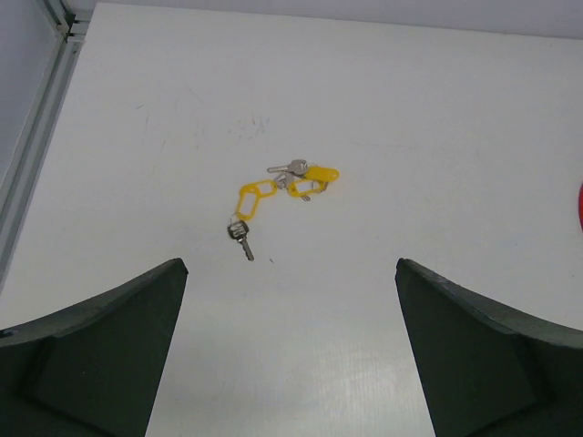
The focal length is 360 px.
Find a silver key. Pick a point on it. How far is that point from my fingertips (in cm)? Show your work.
Where the fingertips would meet: at (289, 265), depth ≈ 14.9 cm
Silver key: at (238, 229), depth ≈ 43.3 cm
Ahead = object depth − fingertip depth = 43.3 − 14.9 = 28.4 cm
Right of the fingertips ≈ -6.5 cm
Down from the fingertips ≈ -1.0 cm
Distance = √(ahead² + right² + down²) = √(28.4² + (-6.5)² + (-1.0)²) = 29.2 cm
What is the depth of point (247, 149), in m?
0.481
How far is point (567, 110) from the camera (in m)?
0.560
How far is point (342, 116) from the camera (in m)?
0.517
